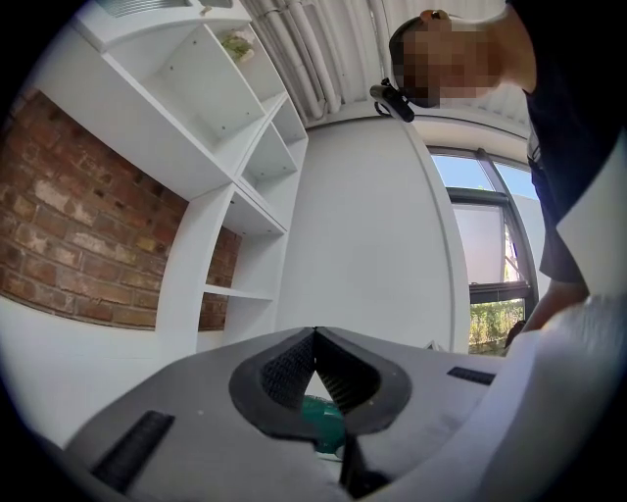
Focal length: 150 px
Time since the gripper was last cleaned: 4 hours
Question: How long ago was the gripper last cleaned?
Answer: The gripper was last cleaned 4 hours ago.

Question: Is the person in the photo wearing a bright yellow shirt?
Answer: No, the person's shirt is dark.

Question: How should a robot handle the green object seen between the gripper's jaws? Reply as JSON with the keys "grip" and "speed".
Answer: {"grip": "close both jaws evenly and gently around it", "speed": "slow"}

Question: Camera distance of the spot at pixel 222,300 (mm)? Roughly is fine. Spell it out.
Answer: Six hundred twenty-nine millimetres

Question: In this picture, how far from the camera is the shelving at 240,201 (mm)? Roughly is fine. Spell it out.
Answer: Three hundred eighty-three millimetres

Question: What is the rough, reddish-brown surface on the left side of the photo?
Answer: It is a brick wall.

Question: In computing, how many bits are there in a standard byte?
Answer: Eight bits

